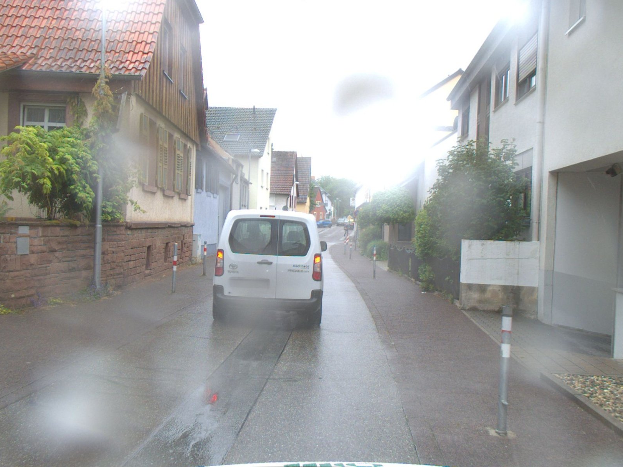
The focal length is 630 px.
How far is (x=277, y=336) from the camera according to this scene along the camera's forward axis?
31.2 feet

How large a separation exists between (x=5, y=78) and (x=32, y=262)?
4.66m

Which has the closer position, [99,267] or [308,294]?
[308,294]

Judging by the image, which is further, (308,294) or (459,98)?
(459,98)

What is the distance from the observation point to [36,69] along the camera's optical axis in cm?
1264

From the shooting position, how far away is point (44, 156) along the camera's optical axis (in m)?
10.2

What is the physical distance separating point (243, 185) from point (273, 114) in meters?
13.7

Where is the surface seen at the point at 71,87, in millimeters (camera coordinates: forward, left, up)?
(12632, 4855, 2816)

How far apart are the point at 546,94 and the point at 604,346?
201 inches

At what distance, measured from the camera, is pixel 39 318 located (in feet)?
30.4

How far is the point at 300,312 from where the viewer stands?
947 cm

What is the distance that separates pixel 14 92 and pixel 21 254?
4.57m

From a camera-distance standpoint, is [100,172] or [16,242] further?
[100,172]

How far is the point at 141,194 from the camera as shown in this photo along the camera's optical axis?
14353mm

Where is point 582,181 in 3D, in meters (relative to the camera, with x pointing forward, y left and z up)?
(12.18, -5.21, 0.96)

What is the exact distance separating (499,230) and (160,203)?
27.9 ft

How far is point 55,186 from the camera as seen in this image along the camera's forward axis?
10.7 meters

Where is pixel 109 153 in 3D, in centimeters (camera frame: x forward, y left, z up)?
(1157, 374, 141)

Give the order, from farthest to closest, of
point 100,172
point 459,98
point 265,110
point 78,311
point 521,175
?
point 265,110
point 459,98
point 521,175
point 100,172
point 78,311

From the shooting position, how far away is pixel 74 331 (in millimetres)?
8524

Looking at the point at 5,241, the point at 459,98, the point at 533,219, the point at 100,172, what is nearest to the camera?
the point at 5,241

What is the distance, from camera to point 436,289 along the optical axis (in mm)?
15619

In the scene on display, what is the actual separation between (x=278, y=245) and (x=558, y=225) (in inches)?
225
